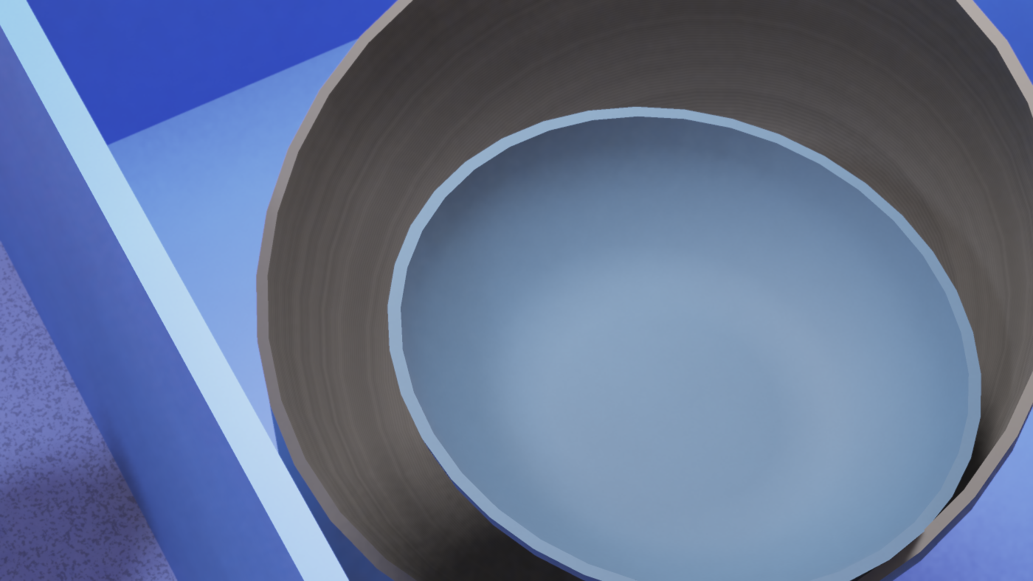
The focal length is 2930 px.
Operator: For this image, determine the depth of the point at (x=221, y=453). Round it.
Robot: 25 inches
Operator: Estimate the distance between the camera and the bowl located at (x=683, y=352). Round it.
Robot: 28 inches
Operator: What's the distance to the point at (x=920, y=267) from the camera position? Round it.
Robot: 28 inches
